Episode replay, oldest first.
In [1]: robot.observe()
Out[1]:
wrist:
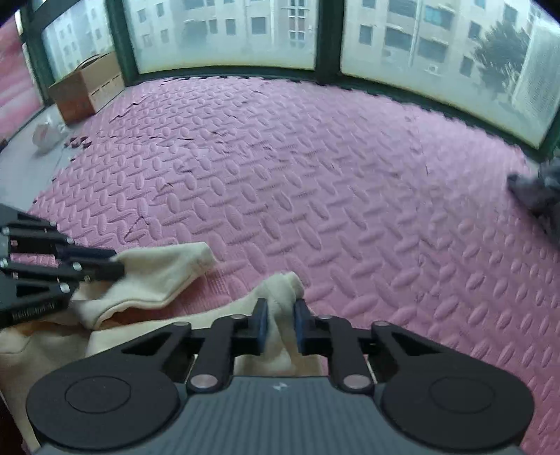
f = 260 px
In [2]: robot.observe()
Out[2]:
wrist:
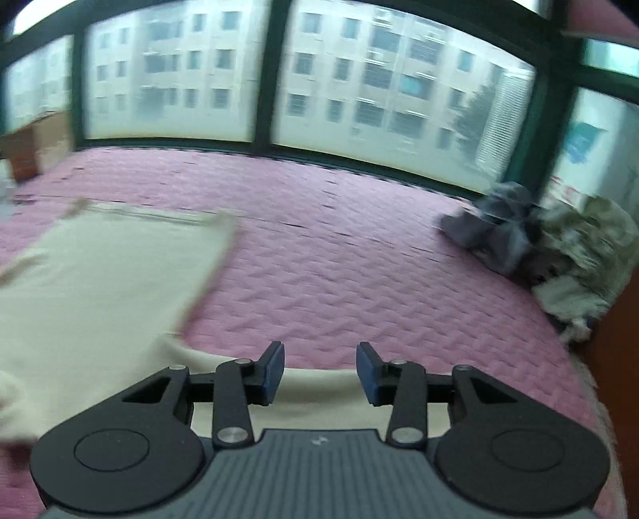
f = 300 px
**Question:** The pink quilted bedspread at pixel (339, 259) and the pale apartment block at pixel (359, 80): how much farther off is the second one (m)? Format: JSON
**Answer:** {"result_m": 0.190}

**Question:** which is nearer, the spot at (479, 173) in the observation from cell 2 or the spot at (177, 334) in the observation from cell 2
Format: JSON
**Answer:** {"result": "spot at (177, 334) in the observation from cell 2"}

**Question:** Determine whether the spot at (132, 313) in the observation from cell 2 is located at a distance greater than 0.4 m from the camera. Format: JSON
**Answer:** {"result": false}

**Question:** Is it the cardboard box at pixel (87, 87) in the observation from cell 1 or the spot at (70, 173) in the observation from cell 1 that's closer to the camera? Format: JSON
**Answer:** {"result": "spot at (70, 173) in the observation from cell 1"}

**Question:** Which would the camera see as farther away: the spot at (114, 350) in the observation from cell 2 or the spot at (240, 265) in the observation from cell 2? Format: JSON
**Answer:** {"result": "spot at (240, 265) in the observation from cell 2"}

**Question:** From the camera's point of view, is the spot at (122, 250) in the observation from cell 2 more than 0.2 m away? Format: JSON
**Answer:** {"result": true}

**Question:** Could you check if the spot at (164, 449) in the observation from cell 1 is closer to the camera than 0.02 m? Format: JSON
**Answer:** {"result": false}

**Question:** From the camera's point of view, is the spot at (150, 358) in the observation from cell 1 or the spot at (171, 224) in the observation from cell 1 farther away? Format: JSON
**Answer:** {"result": "spot at (171, 224) in the observation from cell 1"}

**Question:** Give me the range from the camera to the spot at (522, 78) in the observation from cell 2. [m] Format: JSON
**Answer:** {"result_m": 0.451}

